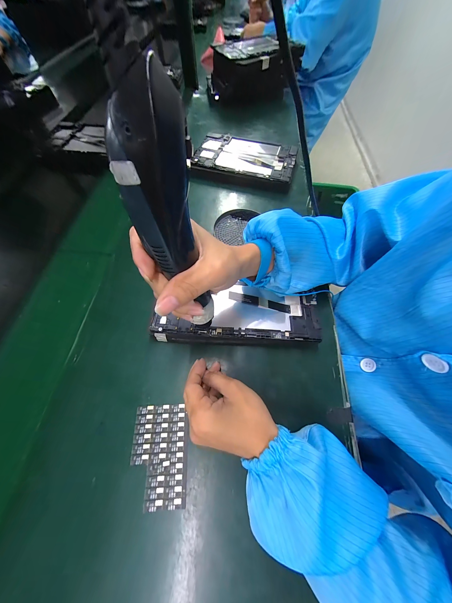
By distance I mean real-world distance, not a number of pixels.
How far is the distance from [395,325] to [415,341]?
36 mm

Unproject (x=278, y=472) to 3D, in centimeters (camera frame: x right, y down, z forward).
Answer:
(4.7, 15.1, 17.4)

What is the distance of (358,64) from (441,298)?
4.195 ft

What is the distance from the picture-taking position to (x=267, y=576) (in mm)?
192

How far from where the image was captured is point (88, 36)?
85.0cm

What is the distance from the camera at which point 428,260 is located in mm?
221

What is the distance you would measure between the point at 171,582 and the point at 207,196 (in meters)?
0.566

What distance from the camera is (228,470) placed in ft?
0.746

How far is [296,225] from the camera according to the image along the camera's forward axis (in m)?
0.233

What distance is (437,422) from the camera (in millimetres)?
201

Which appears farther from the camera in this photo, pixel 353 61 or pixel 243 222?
pixel 353 61

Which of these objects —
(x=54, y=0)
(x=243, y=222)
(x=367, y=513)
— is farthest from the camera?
(x=54, y=0)

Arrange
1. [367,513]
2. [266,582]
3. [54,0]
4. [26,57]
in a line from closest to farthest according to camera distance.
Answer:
1. [367,513]
2. [266,582]
3. [54,0]
4. [26,57]

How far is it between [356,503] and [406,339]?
0.166m

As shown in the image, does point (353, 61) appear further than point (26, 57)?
No

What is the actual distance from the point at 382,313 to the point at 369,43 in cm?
130.2

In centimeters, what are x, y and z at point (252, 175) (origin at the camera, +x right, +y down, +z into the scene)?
(5.9, -28.2, 43.9)

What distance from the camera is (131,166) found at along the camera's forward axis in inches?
3.79

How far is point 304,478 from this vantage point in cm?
16.5

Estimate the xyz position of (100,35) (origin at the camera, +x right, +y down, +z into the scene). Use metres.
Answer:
(-0.539, -1.139, 0.841)

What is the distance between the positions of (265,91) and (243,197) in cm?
42.0

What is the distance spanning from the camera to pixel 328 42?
0.712m

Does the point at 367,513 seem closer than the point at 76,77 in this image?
Yes
